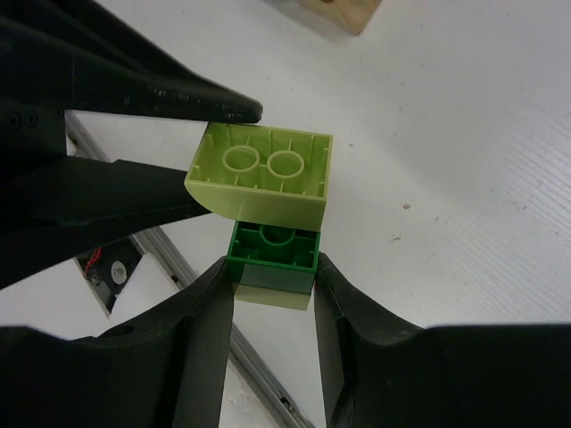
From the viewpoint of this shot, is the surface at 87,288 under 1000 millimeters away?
Yes.
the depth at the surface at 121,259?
450 millimeters.
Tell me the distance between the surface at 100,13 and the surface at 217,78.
262 millimeters.
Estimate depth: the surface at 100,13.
124 millimeters.
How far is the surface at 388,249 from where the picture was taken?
289 millimeters.
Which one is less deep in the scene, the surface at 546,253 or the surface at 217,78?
The surface at 546,253.
